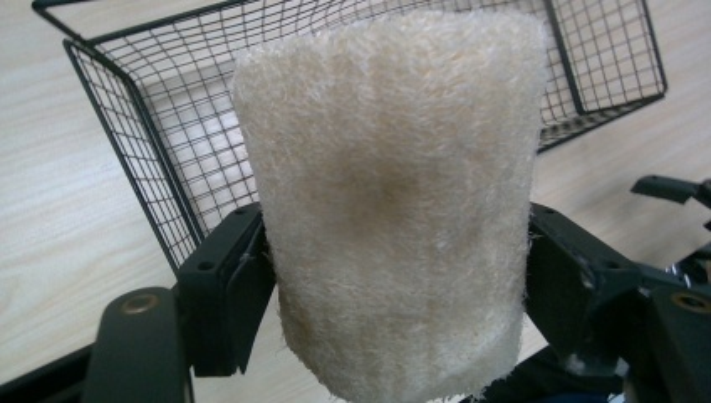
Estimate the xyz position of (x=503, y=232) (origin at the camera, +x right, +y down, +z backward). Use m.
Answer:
(0.028, 0.006, -0.068)

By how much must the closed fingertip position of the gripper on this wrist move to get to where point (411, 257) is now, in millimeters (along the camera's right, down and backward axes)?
(0, 2, 49)

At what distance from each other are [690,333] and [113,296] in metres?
0.302

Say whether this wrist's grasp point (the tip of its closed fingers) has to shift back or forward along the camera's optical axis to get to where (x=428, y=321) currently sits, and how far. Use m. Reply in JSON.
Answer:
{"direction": "back", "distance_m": 0.044}

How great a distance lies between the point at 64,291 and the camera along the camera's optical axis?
247 millimetres

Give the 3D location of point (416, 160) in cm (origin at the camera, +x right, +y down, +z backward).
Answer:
(1.0, -0.7, -5.8)

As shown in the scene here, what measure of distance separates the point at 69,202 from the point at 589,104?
447mm

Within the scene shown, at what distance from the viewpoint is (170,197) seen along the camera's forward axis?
261 mm

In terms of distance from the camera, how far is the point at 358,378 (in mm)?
75

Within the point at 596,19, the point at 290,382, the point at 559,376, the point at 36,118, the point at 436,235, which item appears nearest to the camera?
the point at 436,235

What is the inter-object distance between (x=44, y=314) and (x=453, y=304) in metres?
0.294

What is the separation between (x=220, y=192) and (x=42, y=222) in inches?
4.53

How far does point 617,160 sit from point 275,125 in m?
0.414

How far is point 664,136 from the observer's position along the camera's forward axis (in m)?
0.380

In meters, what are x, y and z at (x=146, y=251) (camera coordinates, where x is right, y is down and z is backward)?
(-0.149, 0.035, -0.259)

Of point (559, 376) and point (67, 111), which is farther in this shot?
point (559, 376)

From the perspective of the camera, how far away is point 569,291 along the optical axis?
0.237 ft

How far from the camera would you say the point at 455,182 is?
0.197 feet

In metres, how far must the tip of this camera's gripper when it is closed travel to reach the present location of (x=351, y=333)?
0.047

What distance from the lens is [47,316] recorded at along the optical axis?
24.5 centimetres

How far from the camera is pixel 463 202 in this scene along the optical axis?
6.2 centimetres

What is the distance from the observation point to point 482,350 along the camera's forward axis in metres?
0.075

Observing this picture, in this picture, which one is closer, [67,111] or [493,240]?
[493,240]

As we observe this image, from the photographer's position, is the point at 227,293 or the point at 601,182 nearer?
the point at 227,293

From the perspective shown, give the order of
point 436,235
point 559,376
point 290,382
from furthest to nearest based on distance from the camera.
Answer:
point 559,376
point 290,382
point 436,235

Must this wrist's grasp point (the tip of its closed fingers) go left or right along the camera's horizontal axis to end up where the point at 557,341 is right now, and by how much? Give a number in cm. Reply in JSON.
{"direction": "right", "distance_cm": 3.3}

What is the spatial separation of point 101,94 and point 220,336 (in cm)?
25.4
